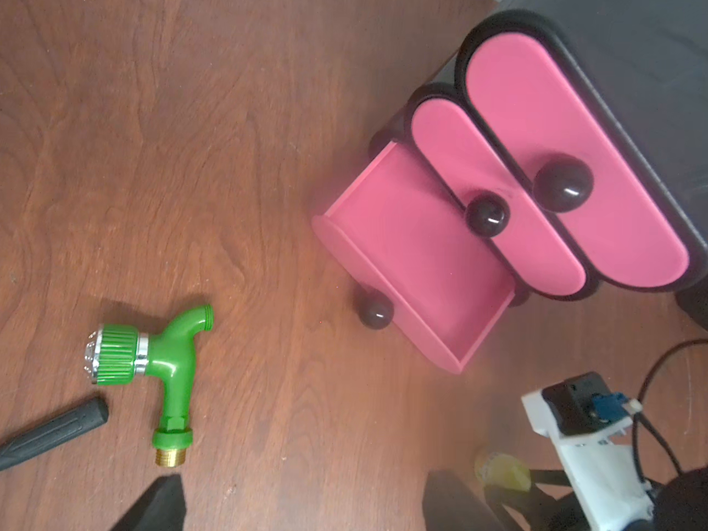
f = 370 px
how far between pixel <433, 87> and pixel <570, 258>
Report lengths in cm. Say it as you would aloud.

Fifteen centimetres.

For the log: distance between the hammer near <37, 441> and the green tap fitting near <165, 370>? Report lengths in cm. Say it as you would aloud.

Nine centimetres.

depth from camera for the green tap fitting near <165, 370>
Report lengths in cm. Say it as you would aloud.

Twenty-four centimetres.

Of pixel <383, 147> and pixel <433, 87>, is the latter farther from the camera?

No.

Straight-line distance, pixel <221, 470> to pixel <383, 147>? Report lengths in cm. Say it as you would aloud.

Twenty-eight centimetres.

